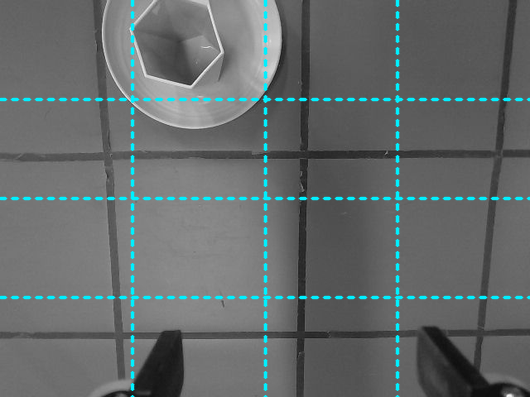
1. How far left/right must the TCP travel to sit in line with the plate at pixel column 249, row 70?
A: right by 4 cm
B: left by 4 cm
B
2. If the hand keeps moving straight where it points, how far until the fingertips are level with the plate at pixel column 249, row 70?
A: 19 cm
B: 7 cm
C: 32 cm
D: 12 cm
C
